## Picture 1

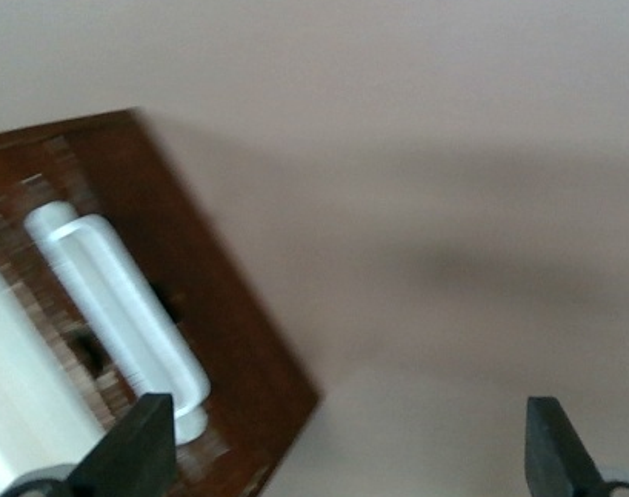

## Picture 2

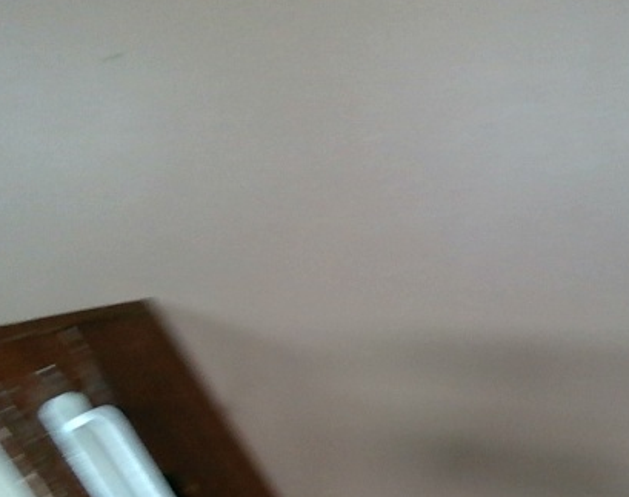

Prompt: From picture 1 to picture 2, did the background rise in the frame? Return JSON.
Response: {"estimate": "no"}

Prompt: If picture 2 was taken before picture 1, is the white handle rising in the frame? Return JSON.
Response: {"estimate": "yes"}

